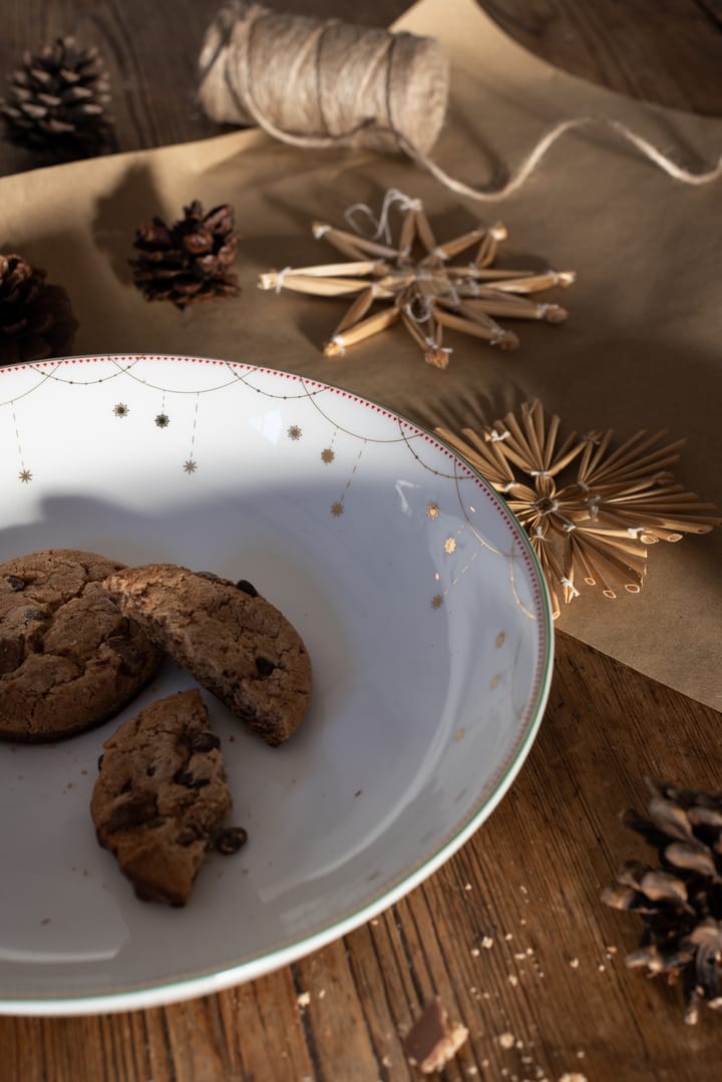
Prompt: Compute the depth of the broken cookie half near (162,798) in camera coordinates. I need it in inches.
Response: The broken cookie half near (162,798) sits 13.3 in from the camera.

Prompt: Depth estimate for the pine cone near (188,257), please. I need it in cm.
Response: The z-distance from the camera to the pine cone near (188,257) is 48.2 cm.

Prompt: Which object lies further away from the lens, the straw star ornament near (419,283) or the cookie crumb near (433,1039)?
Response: Of the pair the straw star ornament near (419,283) and the cookie crumb near (433,1039), the one farther out is the straw star ornament.

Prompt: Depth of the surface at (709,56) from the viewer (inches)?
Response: Along the camera's viewing axis, the surface at (709,56) is 24.0 in out.

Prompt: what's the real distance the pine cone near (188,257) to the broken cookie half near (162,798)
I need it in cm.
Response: The actual distance between the pine cone near (188,257) and the broken cookie half near (162,798) is close to 20.7 cm.

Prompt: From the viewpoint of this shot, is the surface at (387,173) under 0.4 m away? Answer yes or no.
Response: No

